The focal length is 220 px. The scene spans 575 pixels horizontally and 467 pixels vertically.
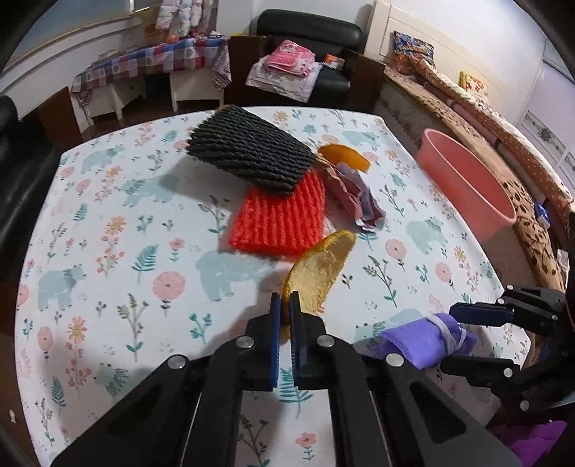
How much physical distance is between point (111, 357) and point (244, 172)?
0.159 metres

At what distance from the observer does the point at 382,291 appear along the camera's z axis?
152 mm

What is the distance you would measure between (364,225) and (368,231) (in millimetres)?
12

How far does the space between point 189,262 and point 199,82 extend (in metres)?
1.467

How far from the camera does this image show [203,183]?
0.604 ft

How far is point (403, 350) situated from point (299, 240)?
97 mm

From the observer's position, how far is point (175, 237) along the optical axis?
0.151 m

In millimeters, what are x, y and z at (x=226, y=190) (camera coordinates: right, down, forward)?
(-51, -46, 183)

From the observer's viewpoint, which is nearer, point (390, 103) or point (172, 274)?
point (172, 274)

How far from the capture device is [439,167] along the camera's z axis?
0.764 ft

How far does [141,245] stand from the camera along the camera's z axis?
14.2 centimetres

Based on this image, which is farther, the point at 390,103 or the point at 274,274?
the point at 390,103

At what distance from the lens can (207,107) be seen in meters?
1.231

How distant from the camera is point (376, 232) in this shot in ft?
0.603

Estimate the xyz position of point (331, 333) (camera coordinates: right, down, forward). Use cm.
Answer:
(2.9, 5.6, 13.0)

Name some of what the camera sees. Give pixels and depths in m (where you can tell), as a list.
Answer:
- black foam net (248,155)
- floral tablecloth (108,252): 0.133 m
- crumpled wrapper (356,198): 0.174 m
- pink basin (464,180): 0.204 m
- curved orange peel (320,273): 0.127 m
- mask (424,338): 0.105 m

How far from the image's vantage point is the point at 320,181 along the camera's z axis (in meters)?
0.185

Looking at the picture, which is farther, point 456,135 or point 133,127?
point 456,135
